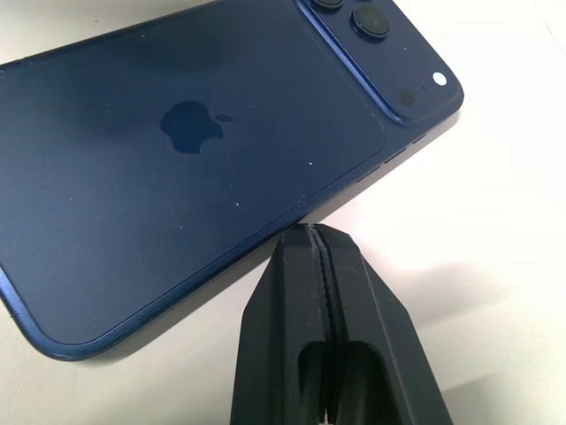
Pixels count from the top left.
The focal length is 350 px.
How far does the surface at column 37, row 408 lie from the point of view of this shot?
A) 0.7 inches B) 0.3 inches C) 3.1 inches D) 1.5 inches

C) 3.1 inches

closer to camera: the surface at column 386, row 33 or the surface at column 356, row 133?
A) the surface at column 356, row 133 B) the surface at column 386, row 33

A) the surface at column 356, row 133

Please determine how far apart the surface at column 386, row 33 and the surface at column 37, row 408 are.
A) 6.1 inches B) 12.1 inches

A) 6.1 inches

If you measured straight from the surface at column 356, row 133 to the surface at column 125, row 190 with a ruler, what would you get?
A) 5.9 inches B) 2.7 inches

B) 2.7 inches

Estimate the distance between the camera and the surface at column 320, row 79.
A) 4.4 inches B) 6.5 inches C) 9.5 inches

A) 4.4 inches

How far from the camera would you say the surface at column 125, row 190 is?
A) 2.0 inches B) 5.8 inches C) 10.0 inches D) 3.4 inches

D) 3.4 inches

I need to know: is the surface at column 338, row 289 over 1 inch from the camera?
A) Yes B) No

A) Yes

